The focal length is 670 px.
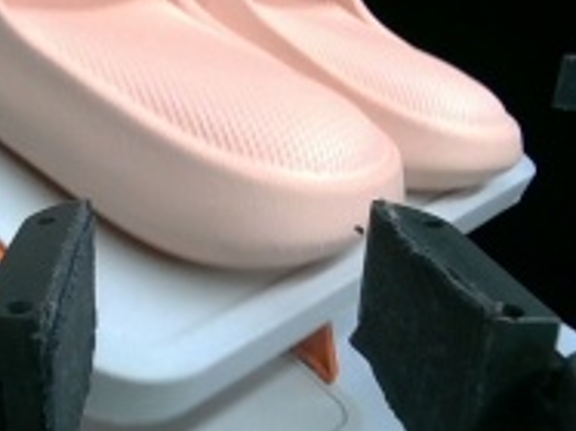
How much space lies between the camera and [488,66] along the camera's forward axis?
127.1 cm

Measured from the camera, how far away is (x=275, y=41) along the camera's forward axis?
23.1 cm

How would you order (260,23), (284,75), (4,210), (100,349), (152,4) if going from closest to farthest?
(100,349)
(4,210)
(284,75)
(152,4)
(260,23)

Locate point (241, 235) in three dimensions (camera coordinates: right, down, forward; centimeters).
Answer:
(-1.0, 0.4, 14.3)

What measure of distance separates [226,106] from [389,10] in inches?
50.11

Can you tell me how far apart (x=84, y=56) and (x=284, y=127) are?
0.169 feet

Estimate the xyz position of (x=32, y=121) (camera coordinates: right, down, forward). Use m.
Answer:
(-0.061, -0.022, 0.151)

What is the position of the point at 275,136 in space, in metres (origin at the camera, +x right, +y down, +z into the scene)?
(-0.003, -0.017, 0.150)

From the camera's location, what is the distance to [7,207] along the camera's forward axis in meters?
0.145

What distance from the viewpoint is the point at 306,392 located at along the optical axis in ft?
1.244

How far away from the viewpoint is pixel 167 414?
0.130 m

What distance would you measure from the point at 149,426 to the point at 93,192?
20.0 cm

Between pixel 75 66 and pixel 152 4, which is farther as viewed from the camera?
pixel 152 4

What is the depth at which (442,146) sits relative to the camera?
21.6 centimetres

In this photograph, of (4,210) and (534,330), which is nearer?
(534,330)

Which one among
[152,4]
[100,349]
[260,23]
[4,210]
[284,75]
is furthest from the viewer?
[260,23]

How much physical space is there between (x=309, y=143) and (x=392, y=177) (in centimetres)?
2.8

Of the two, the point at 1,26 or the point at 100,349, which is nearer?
the point at 100,349

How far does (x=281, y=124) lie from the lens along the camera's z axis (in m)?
0.153

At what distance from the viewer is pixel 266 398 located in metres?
0.362

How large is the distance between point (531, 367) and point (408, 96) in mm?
157

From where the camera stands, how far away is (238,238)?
0.144 meters

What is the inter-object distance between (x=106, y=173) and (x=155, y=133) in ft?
0.049
